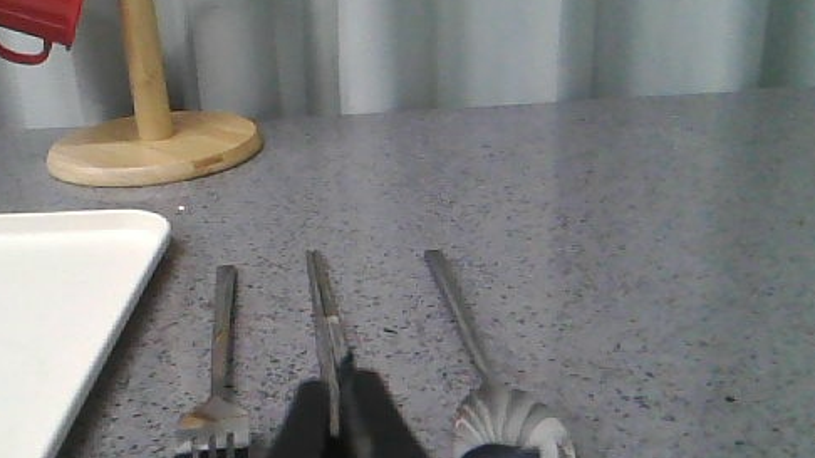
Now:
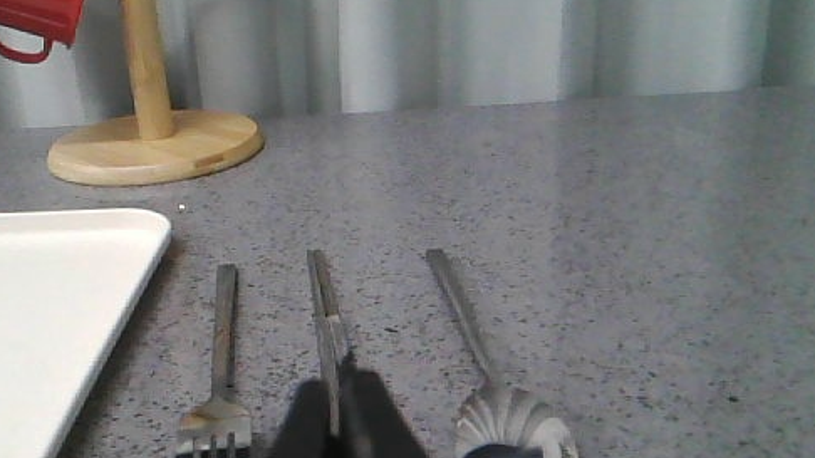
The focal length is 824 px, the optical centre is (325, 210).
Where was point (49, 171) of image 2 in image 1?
[48, 172]
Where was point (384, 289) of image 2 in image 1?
[383, 290]
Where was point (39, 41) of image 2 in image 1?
[38, 42]
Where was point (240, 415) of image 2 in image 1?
[239, 415]
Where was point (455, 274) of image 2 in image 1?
[453, 275]
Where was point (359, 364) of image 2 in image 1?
[358, 365]
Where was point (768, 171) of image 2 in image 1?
[766, 172]
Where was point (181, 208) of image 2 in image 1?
[181, 209]
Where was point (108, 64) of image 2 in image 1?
[107, 65]
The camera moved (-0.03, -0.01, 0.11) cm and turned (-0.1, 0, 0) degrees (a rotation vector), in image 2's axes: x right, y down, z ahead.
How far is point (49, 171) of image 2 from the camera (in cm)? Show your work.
Same point in image 1: (48, 172)
Lens distortion: small
Corrected for the turn = (48, 172) rotated by (0.1, 0, 0) degrees = (48, 171)
Disparity in x = 48 − 49 = -1 px, too small to triangulate
Estimated depth ≈ 56.2 cm
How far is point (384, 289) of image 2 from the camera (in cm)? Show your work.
Same point in image 1: (383, 290)
Lens distortion: small
Corrected for the turn = (383, 290) rotated by (0.1, 0, 0) degrees = (383, 289)
Disparity in x = 383 − 384 = -1 px, too small to triangulate
Estimated depth ≈ 37.3 cm
